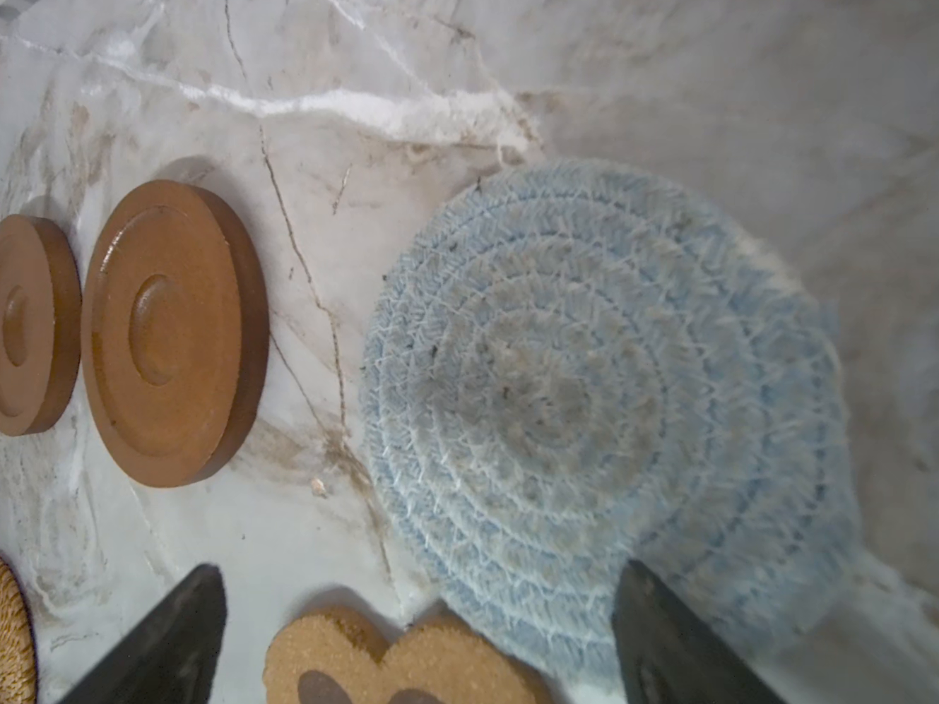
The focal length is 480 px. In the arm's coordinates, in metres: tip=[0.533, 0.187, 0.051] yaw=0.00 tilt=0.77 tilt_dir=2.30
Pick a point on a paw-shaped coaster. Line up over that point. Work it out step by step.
Paw-shaped coaster: at (436, 690)
Spot straight below the gripper: (474, 550)
Offset right in the picture ≈ -0.011 m
Offset up in the picture ≈ -0.035 m
Picture right, in the arm's axes = (cos(yaw), sin(yaw)) = (cos(0.00), sin(0.00)) = (1.000, 0.000)
Picture up, in the arm's axes = (-sin(yaw), cos(yaw)) = (0.000, 1.000)
Move = offset right · picture right + offset up · picture up = -0.011 · (1.000, 0.000) + (-0.035) · (0.000, 1.000) = (-0.011, -0.035) m
Target = tip + move = (0.533, 0.187) + (-0.011, -0.035) = (0.522, 0.152) m
Length of the move = √((-0.011)² + (-0.035)²) = 0.037 m
Lined up before moving (within 0.02 m)? 0.037 ≥ 0.02, so no
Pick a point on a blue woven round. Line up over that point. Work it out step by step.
Blue woven round: at (601, 402)
Spot straight below the gripper: (474, 550)
Offset right in the picture ≈ 0.030 m
Offset up in the picture ≈ 0.034 m
Picture right, in the arm's axes = (cos(yaw), sin(yaw)) = (cos(0.00), sin(0.00)) = (1.000, 0.000)
Picture up, in the arm's axes = (-sin(yaw), cos(yaw)) = (0.000, 1.000)
Move = offset right · picture right + offset up · picture up = 0.030 · (1.000, 0.000) + 0.034 · (0.000, 1.000) = (0.030, 0.034) m
Target = tip + move = (0.533, 0.187) + (0.030, 0.034) = (0.563, 0.221) m
Length of the move = √(0.030² + 0.034²) = 0.045 m
Lined up before moving (within 0.02 m)? 0.045 ≥ 0.02, so no
